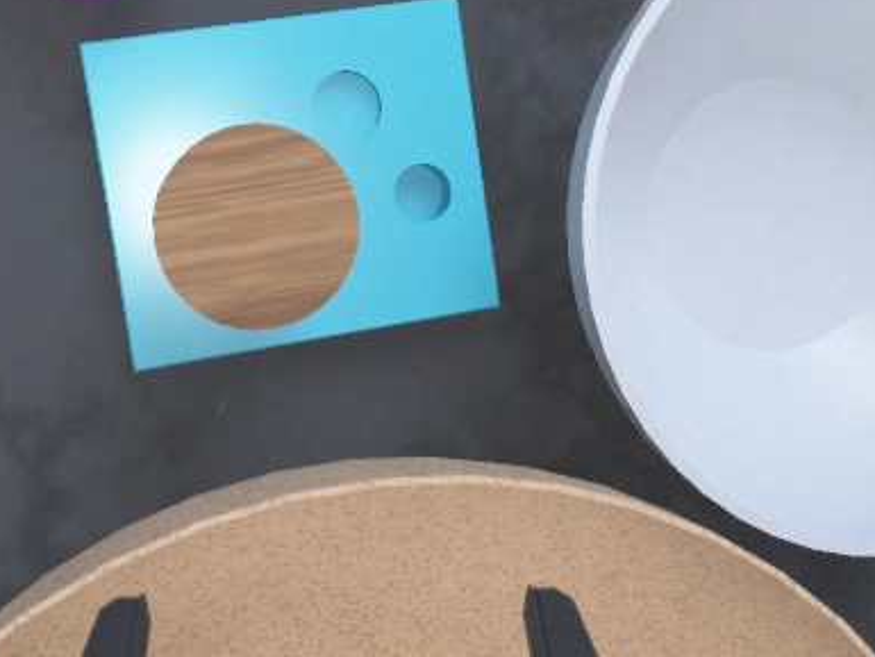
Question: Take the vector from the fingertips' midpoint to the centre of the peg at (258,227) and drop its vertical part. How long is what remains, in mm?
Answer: 39

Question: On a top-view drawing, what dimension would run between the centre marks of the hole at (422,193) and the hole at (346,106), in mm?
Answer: 26

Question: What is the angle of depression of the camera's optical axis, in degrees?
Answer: 73

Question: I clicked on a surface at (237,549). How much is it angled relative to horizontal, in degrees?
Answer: 46

